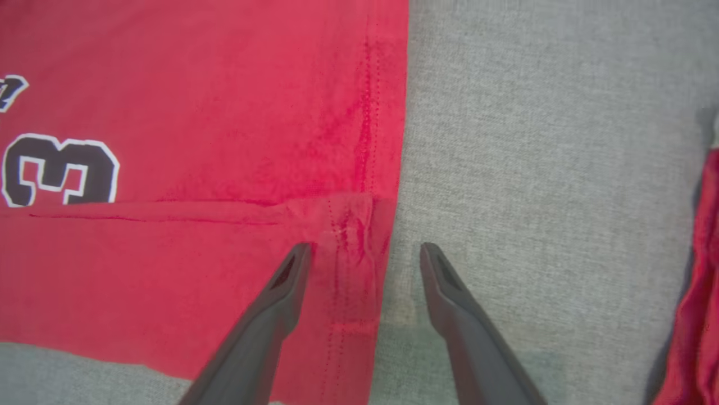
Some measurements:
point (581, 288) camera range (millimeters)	116
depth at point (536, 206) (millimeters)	120
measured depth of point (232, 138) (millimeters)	135
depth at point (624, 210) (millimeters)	118
